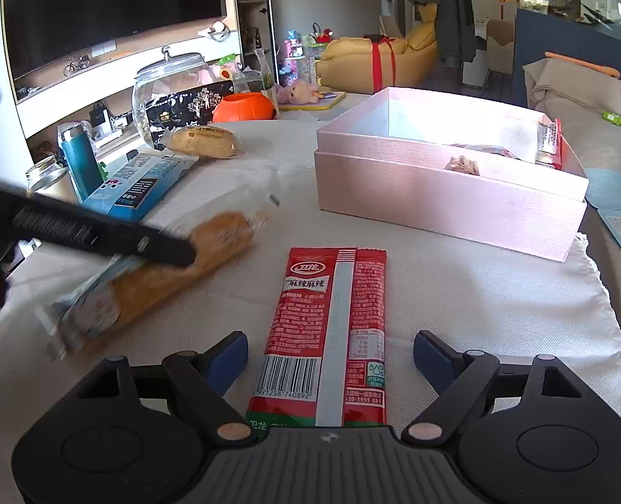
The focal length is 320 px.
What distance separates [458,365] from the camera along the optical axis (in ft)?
0.297

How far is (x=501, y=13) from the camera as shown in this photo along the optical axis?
3164 mm

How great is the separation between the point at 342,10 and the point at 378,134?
4148mm

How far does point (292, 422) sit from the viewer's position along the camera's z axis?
11.6cm

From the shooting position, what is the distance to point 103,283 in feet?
0.506

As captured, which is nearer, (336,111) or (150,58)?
(336,111)

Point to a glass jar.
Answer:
(167,89)

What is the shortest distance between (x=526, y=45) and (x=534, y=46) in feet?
0.144

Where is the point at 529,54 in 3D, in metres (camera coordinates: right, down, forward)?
(1.107, -1.040, 1.156)

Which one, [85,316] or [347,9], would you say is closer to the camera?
[85,316]

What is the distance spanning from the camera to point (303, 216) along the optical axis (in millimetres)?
255

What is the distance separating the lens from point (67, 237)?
0.525 ft

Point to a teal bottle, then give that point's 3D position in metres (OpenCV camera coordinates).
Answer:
[78,160], at (-0.471, -0.185, 0.512)

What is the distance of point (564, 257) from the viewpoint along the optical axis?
0.177 m

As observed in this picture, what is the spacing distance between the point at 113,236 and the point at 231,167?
0.203 metres

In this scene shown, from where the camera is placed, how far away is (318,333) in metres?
0.155

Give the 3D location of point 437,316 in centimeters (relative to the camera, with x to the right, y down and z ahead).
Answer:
(6.9, 3.5, 16.4)

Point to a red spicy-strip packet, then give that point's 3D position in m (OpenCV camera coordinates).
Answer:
[330,332], at (0.009, 0.039, 0.154)

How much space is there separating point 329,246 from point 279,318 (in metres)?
0.075

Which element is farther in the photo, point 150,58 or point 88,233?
point 150,58
